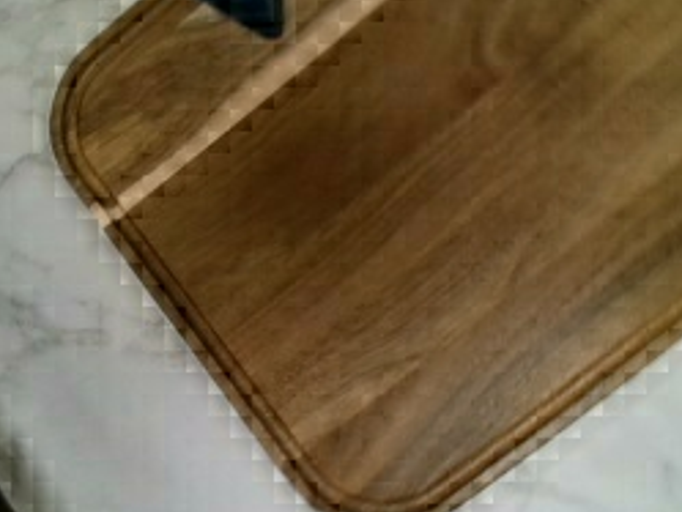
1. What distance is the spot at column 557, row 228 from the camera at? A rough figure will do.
It's about 42 cm away.
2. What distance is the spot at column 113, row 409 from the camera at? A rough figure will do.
It's about 45 cm away.
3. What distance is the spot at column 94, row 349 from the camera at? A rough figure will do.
It's about 45 cm away.
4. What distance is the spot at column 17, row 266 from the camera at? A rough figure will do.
It's about 47 cm away.
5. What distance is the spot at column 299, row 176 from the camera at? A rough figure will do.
It's about 44 cm away.
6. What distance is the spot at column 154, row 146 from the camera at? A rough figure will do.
It's about 45 cm away.
